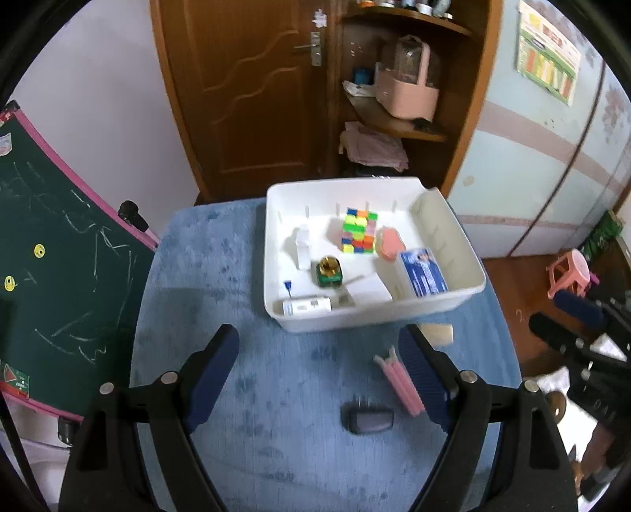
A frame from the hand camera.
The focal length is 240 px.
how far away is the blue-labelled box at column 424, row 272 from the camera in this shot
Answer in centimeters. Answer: 32.5 centimeters
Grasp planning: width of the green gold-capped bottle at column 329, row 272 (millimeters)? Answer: 40 millimeters
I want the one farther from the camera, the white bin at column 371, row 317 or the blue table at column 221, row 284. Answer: the blue table
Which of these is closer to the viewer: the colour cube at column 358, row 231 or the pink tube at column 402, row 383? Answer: the pink tube
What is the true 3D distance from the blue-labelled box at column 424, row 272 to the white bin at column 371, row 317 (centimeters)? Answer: 10.2 centimeters
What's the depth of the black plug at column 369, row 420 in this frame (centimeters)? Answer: 25.1 centimeters
